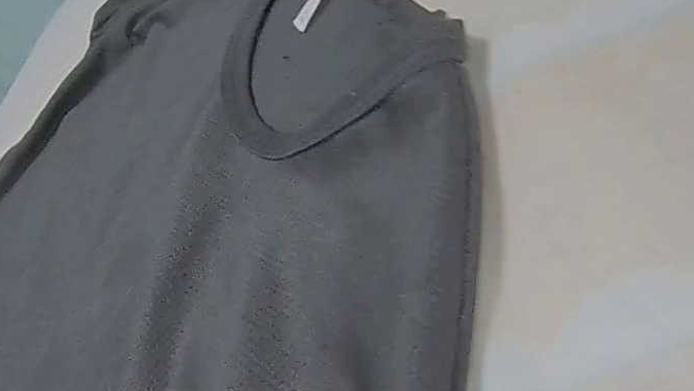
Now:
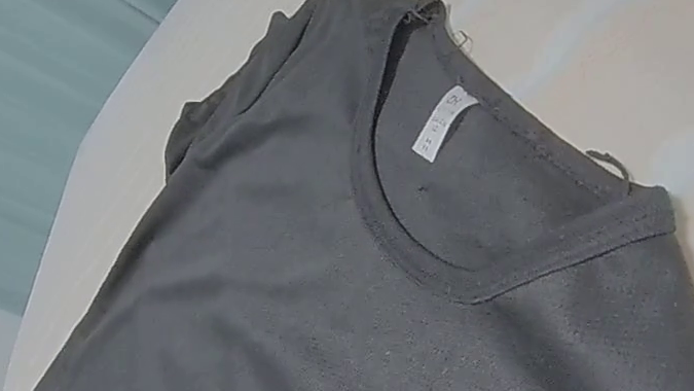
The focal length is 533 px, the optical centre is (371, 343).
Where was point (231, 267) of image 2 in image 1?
[121, 126]
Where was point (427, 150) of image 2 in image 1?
[301, 22]
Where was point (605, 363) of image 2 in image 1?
[373, 221]
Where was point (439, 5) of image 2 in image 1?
out of view
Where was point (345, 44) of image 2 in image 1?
out of view
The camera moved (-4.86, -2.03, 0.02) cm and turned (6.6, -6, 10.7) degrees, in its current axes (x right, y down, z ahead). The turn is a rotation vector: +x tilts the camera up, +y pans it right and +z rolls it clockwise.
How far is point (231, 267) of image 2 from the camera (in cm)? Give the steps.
In image 1: (121, 126)
Lens distortion: too large to triangulate
Depth by eye: about 29.4 cm
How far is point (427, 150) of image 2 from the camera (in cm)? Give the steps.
In image 1: (301, 22)
Lens distortion: too large to triangulate
Depth by eye: about 20.4 cm
